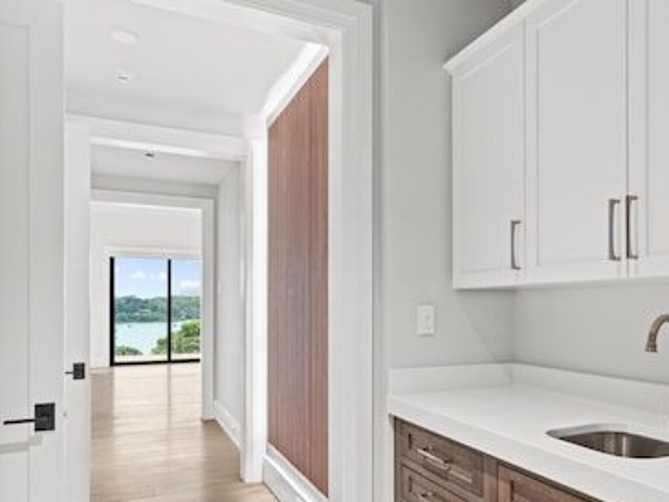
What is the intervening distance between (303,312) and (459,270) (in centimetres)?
126

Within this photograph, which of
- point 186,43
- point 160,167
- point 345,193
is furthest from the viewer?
point 160,167

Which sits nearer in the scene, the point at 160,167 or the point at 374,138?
the point at 374,138

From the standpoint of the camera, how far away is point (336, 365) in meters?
2.22

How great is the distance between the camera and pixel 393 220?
2.20 m

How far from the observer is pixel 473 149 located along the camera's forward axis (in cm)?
217

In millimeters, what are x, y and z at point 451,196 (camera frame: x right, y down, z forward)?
(505, -225, 2293)

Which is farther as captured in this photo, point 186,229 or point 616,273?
point 186,229

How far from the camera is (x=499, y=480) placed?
1.43m

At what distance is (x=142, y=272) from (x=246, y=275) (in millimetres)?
8167

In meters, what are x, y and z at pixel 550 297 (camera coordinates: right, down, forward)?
(0.90, 0.19, 2.15)

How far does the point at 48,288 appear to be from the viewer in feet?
7.10

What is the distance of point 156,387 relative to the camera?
863 cm

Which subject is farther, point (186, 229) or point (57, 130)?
point (186, 229)

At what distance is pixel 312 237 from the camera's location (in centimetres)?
311

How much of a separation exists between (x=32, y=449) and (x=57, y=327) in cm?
46

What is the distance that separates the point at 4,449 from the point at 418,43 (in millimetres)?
2223

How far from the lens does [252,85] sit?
3.73m

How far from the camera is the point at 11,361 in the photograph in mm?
2076

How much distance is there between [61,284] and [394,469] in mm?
1478

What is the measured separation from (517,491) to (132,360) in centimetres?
1173

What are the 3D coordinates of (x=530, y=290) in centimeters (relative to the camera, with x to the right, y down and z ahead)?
(85, 17, 225)

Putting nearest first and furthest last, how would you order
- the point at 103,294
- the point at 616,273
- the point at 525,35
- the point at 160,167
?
the point at 616,273 < the point at 525,35 < the point at 160,167 < the point at 103,294
